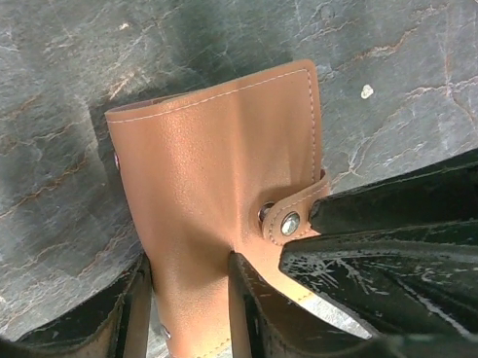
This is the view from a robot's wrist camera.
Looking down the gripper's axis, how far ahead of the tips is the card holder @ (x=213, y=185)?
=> 1.0 cm
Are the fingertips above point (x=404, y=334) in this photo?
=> Yes
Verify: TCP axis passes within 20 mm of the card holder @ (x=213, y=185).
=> No
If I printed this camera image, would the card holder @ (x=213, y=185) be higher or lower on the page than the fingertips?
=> Higher
